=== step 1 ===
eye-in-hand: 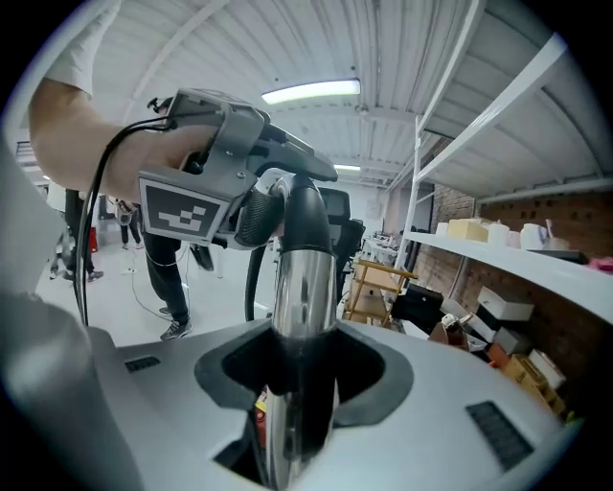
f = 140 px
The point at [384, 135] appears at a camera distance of 2163 mm.
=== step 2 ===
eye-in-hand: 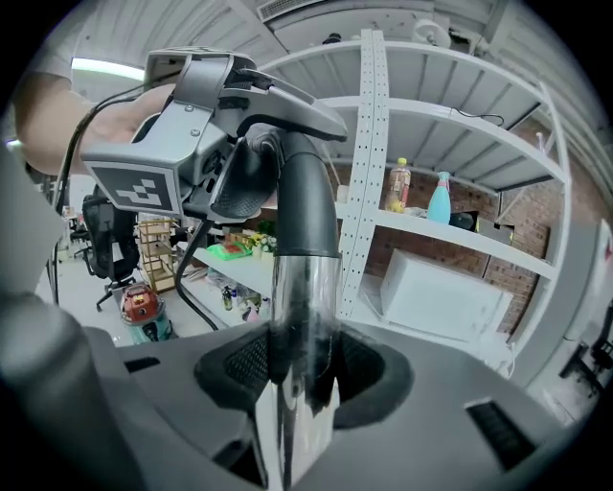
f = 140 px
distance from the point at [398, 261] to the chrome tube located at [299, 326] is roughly 576 mm
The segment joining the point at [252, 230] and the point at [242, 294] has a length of 657 mm.
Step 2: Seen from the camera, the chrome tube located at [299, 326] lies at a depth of 79 mm.
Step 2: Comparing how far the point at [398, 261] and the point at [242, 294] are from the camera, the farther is the point at [242, 294].
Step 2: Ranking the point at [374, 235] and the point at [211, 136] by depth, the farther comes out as the point at [374, 235].
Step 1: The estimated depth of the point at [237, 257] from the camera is 2802 mm.
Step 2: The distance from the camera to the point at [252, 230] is 1417 mm.
